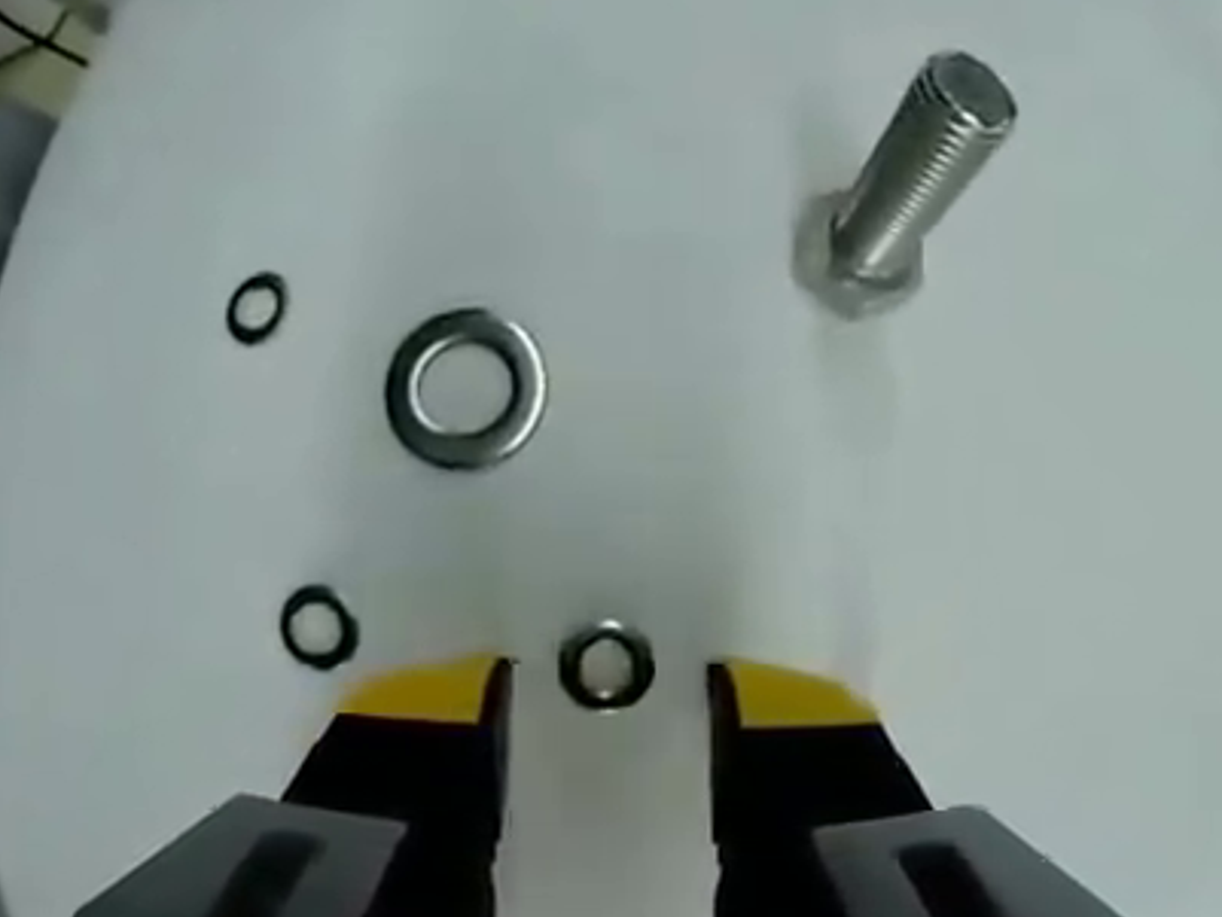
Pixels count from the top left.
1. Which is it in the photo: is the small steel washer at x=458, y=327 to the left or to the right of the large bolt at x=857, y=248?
left
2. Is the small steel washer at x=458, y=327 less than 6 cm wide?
yes
